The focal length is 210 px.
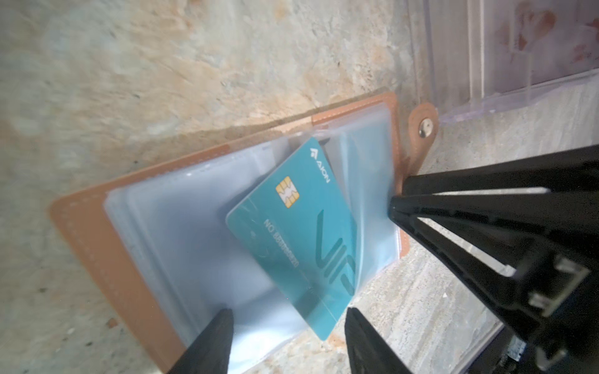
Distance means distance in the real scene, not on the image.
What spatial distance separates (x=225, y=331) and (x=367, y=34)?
0.145 m

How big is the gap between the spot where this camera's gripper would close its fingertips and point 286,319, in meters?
0.018

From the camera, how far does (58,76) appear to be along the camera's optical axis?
0.203 ft

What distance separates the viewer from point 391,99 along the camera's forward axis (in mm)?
120

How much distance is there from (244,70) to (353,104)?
0.057m

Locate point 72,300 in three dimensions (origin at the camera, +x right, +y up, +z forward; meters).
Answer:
(-0.075, -0.033, 0.071)

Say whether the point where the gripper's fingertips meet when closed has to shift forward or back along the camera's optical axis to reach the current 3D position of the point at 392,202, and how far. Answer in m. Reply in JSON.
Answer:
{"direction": "forward", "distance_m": 0.036}

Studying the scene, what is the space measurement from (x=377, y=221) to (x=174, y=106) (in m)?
0.120

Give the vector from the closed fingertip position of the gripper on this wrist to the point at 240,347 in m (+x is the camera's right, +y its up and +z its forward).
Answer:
(-0.024, -0.018, 0.006)

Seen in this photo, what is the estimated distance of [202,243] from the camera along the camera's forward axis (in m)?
0.087

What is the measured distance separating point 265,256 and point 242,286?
0.67 inches

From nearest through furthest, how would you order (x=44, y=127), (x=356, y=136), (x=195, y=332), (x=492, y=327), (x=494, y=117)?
(x=44, y=127) → (x=195, y=332) → (x=356, y=136) → (x=494, y=117) → (x=492, y=327)

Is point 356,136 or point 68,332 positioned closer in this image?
point 68,332

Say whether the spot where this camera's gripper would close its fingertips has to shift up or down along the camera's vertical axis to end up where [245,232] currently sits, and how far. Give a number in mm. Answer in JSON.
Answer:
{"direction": "up", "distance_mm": 36}

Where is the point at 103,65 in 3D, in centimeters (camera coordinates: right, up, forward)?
(-5.9, 3.9, 6.6)

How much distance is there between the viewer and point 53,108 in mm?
62

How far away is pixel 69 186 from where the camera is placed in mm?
66

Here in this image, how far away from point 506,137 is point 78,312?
31.5 cm

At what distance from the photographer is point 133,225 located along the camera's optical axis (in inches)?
2.97

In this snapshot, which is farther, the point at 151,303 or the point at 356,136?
the point at 356,136

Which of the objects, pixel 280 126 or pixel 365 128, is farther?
pixel 365 128

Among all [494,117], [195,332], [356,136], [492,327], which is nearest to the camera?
[195,332]

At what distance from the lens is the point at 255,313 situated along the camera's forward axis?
0.102m

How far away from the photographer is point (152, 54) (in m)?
0.071

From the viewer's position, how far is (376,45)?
0.361ft

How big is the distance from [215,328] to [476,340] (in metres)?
0.308

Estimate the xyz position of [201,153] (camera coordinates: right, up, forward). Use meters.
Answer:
(-0.035, 0.016, 0.081)
